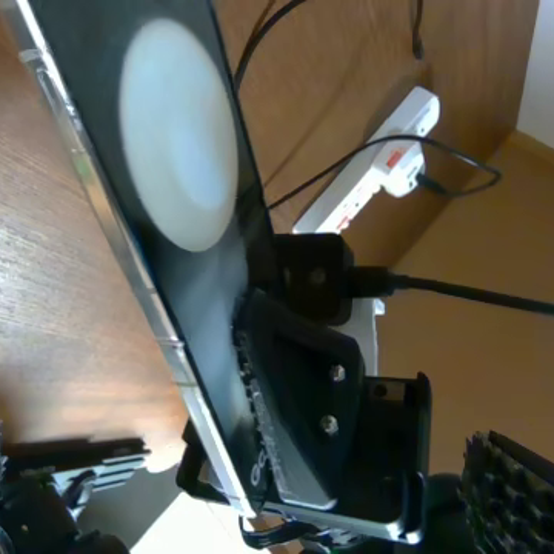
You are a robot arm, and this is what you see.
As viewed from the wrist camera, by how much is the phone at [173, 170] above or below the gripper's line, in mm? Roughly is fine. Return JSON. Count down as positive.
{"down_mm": -43}
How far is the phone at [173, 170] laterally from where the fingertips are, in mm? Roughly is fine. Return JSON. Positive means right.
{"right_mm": -15}
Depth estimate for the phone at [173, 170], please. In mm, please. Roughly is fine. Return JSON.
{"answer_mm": 119}
